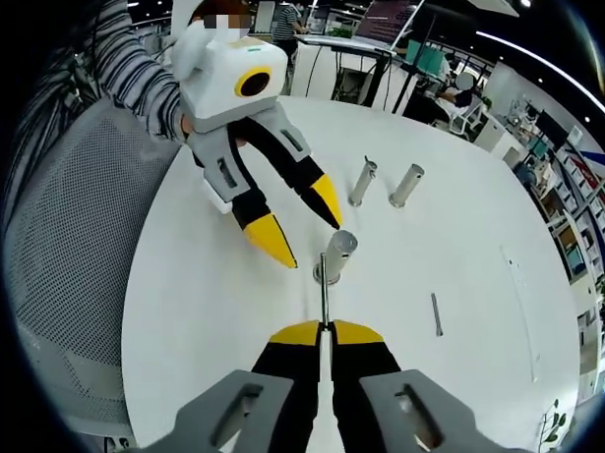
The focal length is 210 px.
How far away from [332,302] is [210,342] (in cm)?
11.6

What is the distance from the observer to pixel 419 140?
0.417 m

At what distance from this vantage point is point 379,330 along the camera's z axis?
168mm

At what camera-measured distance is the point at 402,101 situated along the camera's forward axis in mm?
1591

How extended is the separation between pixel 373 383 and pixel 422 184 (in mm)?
340

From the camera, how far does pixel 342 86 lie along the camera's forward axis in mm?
2010

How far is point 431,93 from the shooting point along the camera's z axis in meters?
1.614

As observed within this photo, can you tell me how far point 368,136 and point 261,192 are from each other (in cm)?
31.5

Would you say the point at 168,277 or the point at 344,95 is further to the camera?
the point at 344,95

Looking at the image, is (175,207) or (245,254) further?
(175,207)

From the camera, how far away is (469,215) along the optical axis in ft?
0.939

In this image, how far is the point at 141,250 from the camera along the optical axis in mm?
180

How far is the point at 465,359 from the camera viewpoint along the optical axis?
0.478ft

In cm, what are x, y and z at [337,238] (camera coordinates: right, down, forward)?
(2.5, 0.8, 14.6)

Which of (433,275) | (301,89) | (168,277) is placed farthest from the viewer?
(301,89)

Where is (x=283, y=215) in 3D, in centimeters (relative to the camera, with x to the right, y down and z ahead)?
(-2.1, -1.2, 23.1)

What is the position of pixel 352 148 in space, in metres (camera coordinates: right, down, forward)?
(0.084, -0.133, 0.331)

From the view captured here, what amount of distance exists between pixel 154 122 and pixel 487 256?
0.475 metres

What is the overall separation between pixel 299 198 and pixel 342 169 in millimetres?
92

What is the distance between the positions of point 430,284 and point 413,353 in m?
0.084

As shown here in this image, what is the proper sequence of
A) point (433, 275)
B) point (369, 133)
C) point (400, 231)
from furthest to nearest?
point (369, 133) → point (400, 231) → point (433, 275)

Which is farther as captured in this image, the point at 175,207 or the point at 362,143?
the point at 362,143

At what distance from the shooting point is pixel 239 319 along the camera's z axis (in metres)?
0.161
